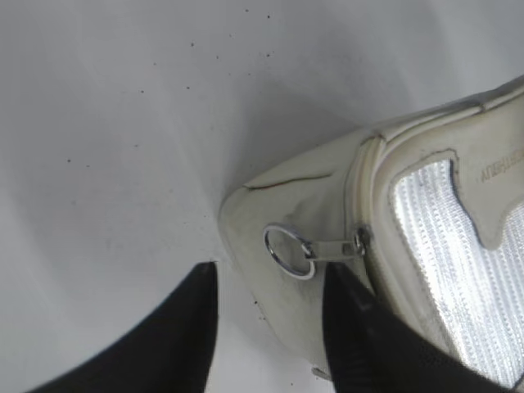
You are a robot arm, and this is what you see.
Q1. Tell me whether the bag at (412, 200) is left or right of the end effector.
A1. Right

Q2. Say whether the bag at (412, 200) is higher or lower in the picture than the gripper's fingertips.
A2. Higher

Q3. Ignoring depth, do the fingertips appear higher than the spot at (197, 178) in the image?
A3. No

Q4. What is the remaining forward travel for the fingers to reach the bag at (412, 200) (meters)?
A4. Roughly 0.051 meters

